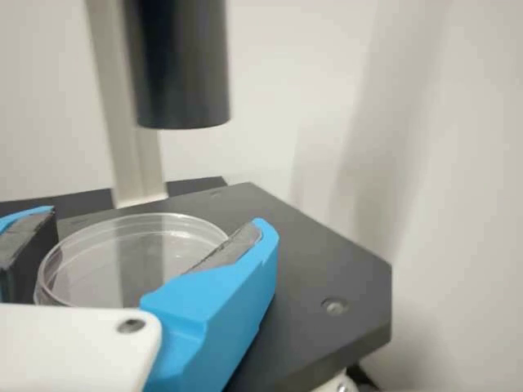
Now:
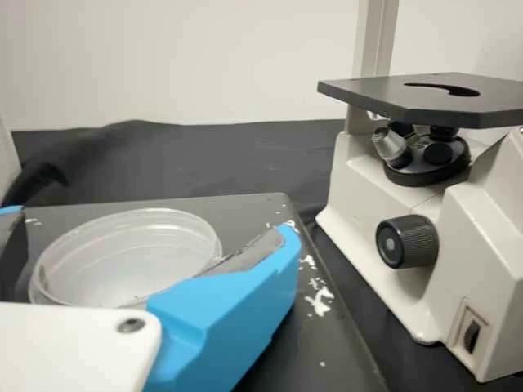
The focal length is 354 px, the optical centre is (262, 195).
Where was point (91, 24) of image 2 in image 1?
out of view
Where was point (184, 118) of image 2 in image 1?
out of view
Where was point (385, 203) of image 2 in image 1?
out of view
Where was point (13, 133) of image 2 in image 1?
out of view
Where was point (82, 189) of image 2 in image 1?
out of view
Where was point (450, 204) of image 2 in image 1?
out of view
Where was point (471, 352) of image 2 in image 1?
out of view
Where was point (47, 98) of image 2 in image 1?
out of view
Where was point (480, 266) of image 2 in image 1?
out of view
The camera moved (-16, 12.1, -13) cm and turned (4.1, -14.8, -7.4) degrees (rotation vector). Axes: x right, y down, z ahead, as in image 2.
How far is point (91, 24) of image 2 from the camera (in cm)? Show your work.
In image 1: out of view, so can't triangulate
Estimated depth ≈ 92.4 cm
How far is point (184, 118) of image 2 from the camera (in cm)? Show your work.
In image 1: out of view, so can't triangulate
Estimated depth ≈ 102.9 cm
